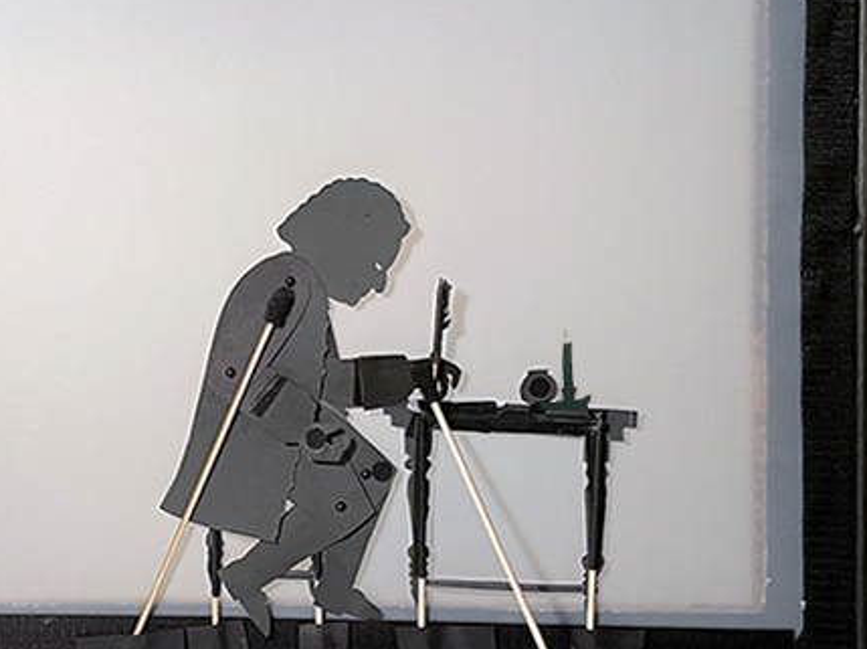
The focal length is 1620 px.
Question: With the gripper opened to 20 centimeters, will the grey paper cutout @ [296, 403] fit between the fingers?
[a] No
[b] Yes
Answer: b

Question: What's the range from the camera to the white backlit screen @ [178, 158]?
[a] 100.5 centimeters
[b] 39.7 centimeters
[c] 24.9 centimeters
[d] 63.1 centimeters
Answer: d

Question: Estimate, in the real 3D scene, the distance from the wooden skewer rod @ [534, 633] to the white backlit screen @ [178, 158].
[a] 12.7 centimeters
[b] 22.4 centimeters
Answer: b

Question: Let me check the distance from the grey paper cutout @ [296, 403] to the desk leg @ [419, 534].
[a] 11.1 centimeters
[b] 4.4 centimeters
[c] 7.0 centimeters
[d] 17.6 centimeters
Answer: c

